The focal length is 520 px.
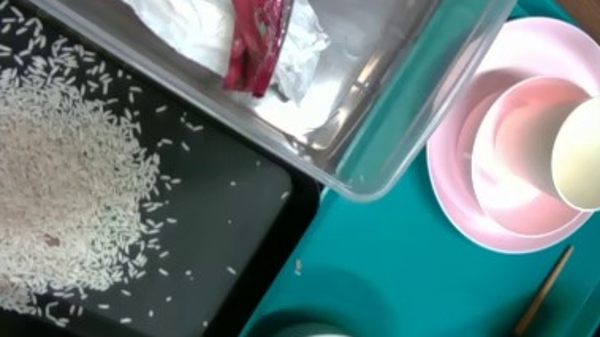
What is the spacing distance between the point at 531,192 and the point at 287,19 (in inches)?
9.55

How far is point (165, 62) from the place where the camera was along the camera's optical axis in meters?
0.34

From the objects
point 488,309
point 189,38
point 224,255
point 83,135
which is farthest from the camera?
point 488,309

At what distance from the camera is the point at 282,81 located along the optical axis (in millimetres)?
324

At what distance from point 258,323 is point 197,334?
1.72 inches

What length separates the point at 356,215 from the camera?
388 mm

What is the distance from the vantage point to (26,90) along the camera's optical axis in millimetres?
333

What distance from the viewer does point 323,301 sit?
1.294 ft

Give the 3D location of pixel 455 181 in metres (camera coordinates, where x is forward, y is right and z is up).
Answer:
(0.388, 0.121, -0.010)

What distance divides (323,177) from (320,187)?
8.7 cm

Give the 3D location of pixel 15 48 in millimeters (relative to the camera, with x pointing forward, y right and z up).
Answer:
(329, -162, 69)

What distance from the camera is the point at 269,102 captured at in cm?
34.6

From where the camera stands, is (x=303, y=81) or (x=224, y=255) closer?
(x=303, y=81)

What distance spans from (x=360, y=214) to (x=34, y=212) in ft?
0.70

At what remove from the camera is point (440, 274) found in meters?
0.41

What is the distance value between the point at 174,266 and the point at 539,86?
0.28m

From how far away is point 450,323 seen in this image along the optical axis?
422 mm

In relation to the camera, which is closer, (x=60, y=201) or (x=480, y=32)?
(x=480, y=32)

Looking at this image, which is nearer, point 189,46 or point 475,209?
point 189,46

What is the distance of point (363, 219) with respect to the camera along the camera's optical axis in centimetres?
39.0

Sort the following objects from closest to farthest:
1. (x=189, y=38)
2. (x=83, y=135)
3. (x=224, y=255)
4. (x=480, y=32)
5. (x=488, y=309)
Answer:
(x=480, y=32)
(x=189, y=38)
(x=83, y=135)
(x=224, y=255)
(x=488, y=309)

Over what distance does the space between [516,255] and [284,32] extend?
0.909 ft

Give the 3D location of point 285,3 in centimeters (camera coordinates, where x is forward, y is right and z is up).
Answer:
(30.6, -0.7, 9.4)
